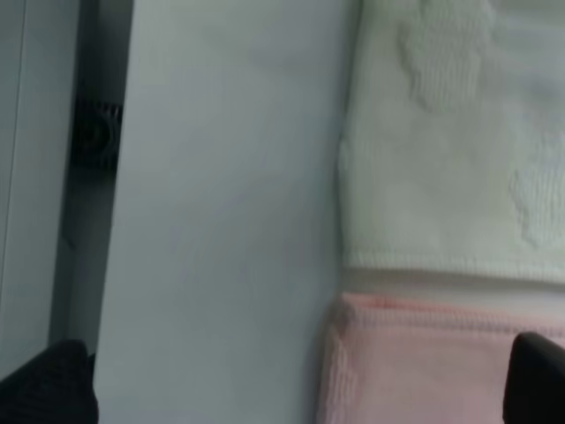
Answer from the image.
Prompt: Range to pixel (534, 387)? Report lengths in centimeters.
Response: Its depth is about 10.6 cm.

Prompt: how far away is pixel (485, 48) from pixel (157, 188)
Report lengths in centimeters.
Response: Somewhere around 12.4 cm.

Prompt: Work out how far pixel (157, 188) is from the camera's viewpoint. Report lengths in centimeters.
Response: Around 19.3 cm.

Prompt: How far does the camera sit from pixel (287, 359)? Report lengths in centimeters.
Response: It's roughly 20.0 cm from the lens.

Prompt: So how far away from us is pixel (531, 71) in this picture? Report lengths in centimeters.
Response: Somewhere near 18.8 cm.

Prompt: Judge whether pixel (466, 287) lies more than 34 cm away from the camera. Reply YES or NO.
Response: NO

